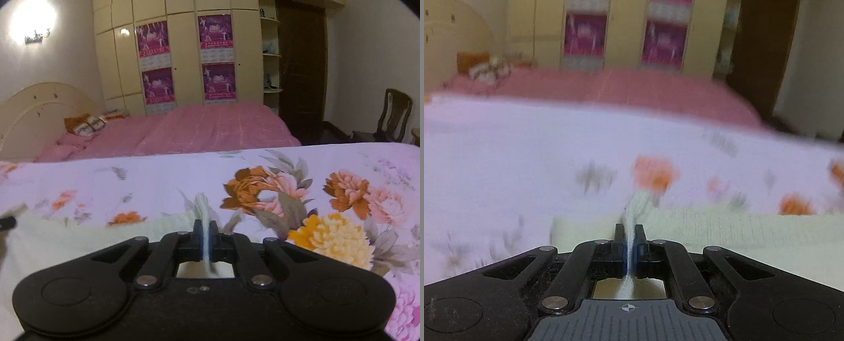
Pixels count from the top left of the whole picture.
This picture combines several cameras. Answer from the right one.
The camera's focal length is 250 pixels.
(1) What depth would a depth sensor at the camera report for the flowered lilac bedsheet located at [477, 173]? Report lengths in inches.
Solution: about 8.9 inches
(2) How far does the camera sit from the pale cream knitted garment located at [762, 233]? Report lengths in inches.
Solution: about 8.1 inches
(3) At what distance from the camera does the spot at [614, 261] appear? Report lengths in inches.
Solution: about 3.7 inches
